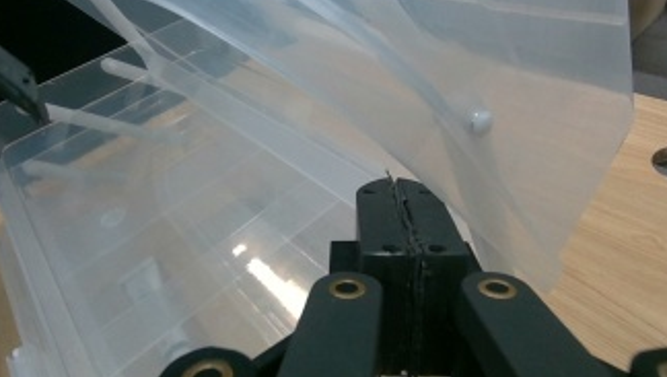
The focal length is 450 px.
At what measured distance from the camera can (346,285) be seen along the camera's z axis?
76mm

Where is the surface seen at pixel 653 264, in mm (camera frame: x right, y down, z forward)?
(226, 54, 303)

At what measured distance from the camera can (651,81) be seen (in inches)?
53.44

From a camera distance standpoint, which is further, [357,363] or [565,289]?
[565,289]

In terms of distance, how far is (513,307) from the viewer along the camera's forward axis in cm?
6.8

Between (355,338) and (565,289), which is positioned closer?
(355,338)

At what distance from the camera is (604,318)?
0.932 feet

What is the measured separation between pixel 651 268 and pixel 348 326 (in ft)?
1.068

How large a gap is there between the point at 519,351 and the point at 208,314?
31.8cm

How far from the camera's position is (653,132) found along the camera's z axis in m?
0.395

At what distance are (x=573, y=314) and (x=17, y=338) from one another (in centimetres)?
43.2

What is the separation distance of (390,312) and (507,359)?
1.15 inches

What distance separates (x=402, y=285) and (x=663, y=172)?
15.29 inches

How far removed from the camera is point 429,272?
0.082 metres

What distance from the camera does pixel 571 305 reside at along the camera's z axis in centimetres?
29.5

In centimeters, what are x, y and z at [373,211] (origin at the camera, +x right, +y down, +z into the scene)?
(1.0, 0.5, 10.6)

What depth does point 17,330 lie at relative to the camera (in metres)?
0.386

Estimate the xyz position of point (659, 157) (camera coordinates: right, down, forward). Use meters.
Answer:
(0.285, -0.027, 0.375)

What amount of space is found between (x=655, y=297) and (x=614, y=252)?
0.041 metres

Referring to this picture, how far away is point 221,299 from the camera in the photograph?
35.0 cm
